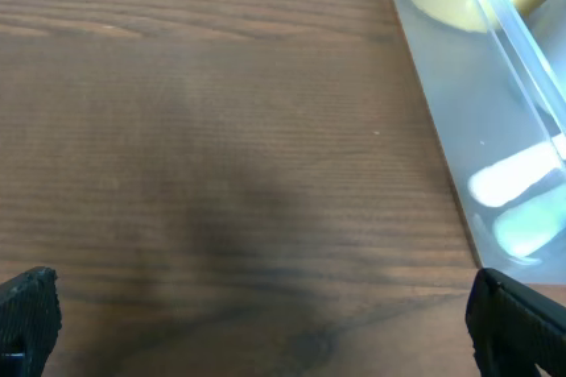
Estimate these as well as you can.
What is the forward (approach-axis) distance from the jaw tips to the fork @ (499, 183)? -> Around 99 mm to go.
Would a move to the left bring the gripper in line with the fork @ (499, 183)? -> No.
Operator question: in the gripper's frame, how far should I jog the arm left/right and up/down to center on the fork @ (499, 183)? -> The gripper should go 113 mm to the right and 34 mm down.
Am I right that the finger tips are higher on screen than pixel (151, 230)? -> No.
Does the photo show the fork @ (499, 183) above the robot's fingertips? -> Yes.
